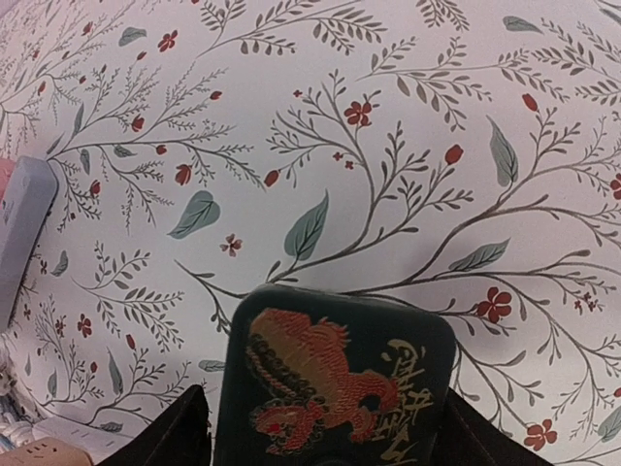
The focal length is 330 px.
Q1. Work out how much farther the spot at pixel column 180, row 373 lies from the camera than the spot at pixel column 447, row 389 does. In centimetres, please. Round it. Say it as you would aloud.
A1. Eight centimetres

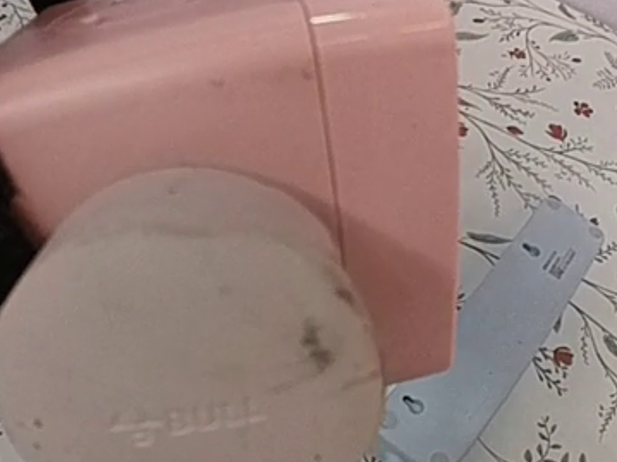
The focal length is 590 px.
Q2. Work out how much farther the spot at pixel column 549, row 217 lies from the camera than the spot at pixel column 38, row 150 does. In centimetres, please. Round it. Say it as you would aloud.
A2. Twenty-four centimetres

